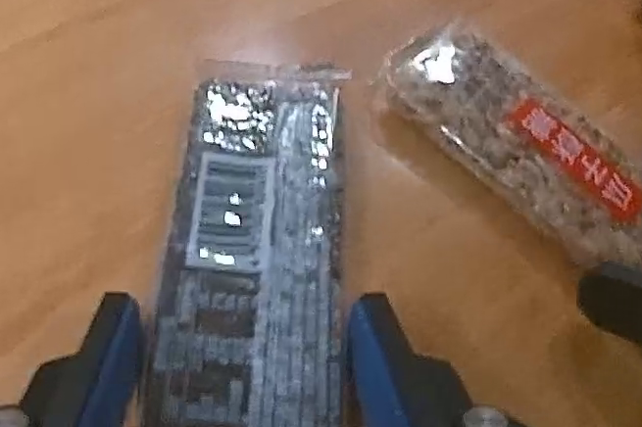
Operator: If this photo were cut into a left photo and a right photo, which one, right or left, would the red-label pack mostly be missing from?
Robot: left
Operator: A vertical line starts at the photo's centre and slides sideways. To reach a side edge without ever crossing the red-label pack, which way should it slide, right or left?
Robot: left
